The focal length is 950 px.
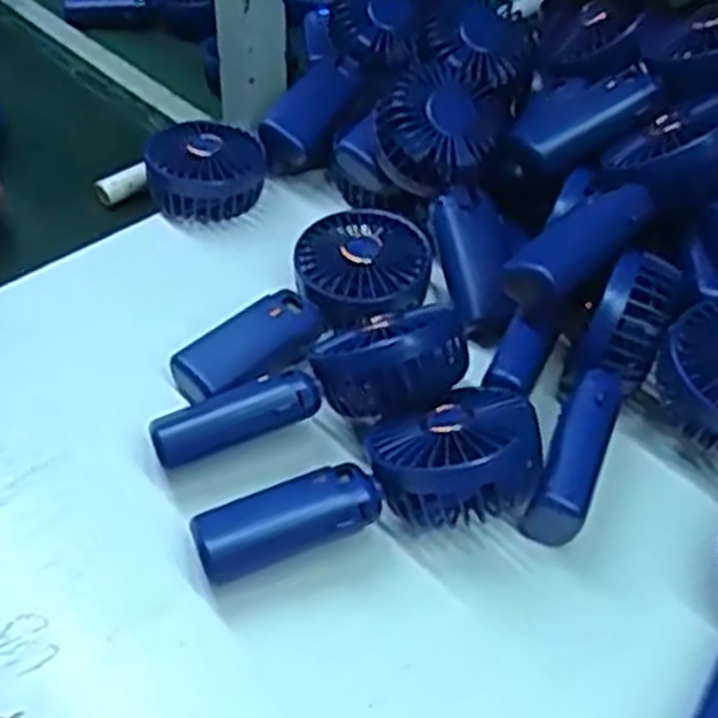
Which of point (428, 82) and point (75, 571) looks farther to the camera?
point (428, 82)

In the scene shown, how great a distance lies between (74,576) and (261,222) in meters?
0.322

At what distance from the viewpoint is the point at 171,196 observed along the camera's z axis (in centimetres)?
67.3

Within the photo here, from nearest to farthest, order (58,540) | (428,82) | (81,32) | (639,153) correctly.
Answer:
(58,540)
(639,153)
(428,82)
(81,32)

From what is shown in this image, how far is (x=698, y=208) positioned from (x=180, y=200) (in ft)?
1.132

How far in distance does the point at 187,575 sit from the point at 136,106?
527 mm

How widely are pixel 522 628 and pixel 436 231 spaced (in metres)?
0.264

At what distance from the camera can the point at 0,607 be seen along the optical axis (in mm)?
462

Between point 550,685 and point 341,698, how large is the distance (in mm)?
96

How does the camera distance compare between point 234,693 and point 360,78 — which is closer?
point 234,693

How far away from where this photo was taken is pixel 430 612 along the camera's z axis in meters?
0.476

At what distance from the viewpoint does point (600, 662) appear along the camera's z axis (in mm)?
455

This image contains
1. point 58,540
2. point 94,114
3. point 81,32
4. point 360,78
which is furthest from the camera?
point 81,32

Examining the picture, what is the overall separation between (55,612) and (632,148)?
41.5cm

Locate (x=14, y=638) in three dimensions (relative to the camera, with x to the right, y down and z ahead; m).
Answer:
(-0.165, 0.133, 0.451)

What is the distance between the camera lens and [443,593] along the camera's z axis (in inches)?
19.08

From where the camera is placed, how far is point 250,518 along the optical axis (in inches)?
18.45

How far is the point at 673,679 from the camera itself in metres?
0.446

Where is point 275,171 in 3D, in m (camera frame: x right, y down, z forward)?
(-0.063, -0.143, 0.710)

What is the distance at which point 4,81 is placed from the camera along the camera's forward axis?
86.3 centimetres

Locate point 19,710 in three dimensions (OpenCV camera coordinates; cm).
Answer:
(-15.3, 15.9, 42.8)

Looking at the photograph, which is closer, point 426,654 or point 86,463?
point 426,654

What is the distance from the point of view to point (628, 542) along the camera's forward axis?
51.0 cm
